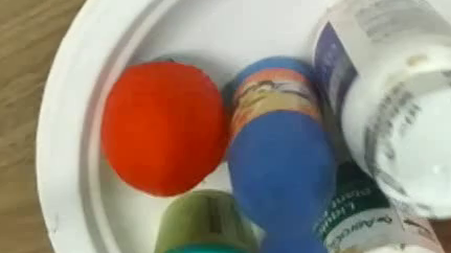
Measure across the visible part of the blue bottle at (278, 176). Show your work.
True size ≈ 3.3 cm
Edges: (231, 189), (337, 162)
Apparent size = sqrt((337 - 231)^2 + (189 - 162)^2) = 109 px
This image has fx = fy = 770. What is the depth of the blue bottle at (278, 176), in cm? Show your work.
Depth = focal length * true size / apparent size = 770 * 3.3 / 109 = 23.3 cm
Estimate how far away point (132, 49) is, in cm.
25.8
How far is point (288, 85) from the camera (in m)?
0.252
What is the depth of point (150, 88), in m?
0.242
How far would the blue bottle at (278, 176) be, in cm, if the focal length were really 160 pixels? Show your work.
Depth = focal length * true size / apparent size = 160 * 3.3 / 109 = 4.8 cm
